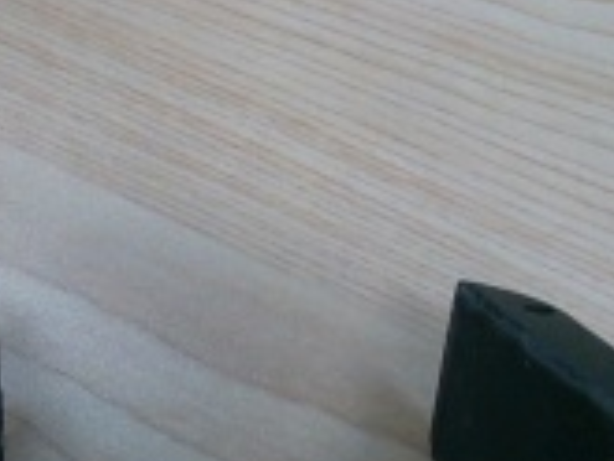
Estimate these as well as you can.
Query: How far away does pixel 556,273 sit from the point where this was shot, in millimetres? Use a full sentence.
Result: Looking through the camera, pixel 556,273 is about 131 mm away.
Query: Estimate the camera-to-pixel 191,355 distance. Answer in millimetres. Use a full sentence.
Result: Seen from the camera, pixel 191,355 lies at a depth of 113 mm.
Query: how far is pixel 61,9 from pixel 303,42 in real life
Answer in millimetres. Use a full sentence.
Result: The segment joining pixel 303,42 and pixel 61,9 has a length of 45 mm.
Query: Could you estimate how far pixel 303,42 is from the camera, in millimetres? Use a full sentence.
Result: Pixel 303,42 appears at a camera distance of 151 mm.
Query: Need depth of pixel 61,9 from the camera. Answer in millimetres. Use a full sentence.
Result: Relative to the camera, pixel 61,9 sits at a depth of 148 mm.
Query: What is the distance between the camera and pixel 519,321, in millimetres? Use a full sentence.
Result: Pixel 519,321 appears at a camera distance of 88 mm.
